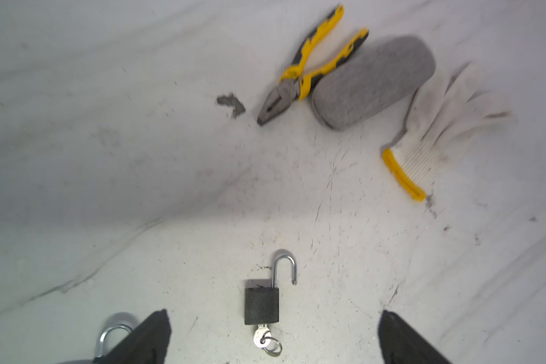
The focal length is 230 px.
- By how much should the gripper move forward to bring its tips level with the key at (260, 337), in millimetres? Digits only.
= 77
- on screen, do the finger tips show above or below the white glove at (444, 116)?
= below
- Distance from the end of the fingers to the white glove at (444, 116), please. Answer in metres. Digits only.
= 0.316
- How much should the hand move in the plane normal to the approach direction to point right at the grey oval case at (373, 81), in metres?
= 0.105 to the right, 0.078 up
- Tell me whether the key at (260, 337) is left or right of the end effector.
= left
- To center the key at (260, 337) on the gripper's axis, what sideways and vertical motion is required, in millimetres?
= 13 to the left, 122 down
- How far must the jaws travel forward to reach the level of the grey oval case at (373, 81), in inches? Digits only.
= 8.0
